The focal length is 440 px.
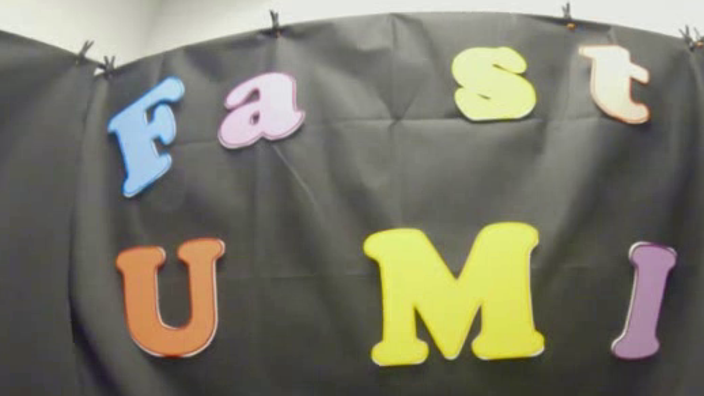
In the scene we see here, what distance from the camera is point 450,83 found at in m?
1.008

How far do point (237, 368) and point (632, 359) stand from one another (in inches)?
35.13

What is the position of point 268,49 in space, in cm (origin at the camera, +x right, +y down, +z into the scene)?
(-23.7, -49.8, 116.3)

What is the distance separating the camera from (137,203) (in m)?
1.076

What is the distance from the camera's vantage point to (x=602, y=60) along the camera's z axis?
96.0 centimetres

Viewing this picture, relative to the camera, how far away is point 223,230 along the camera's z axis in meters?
0.993

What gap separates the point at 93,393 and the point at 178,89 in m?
0.986

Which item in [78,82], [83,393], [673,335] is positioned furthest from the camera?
[78,82]

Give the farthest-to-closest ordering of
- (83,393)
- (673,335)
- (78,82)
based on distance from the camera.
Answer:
(78,82), (83,393), (673,335)

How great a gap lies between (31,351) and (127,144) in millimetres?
685

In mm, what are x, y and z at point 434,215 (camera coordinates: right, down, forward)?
(169, 39, 904)

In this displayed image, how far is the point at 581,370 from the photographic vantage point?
29.70 inches

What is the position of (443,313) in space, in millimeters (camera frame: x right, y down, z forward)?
(184, 261, 833)

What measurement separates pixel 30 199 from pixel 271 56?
76.9 centimetres

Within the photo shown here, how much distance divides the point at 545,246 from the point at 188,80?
107.1 cm

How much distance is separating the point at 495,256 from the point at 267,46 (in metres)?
0.891

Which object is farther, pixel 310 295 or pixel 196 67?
pixel 196 67

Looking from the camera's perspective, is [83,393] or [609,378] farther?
[83,393]

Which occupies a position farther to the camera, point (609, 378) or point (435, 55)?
point (435, 55)

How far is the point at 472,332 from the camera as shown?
2.669 ft

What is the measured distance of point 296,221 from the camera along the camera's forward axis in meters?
0.960

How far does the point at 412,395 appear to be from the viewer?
802 mm

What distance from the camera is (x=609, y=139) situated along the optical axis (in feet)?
2.887
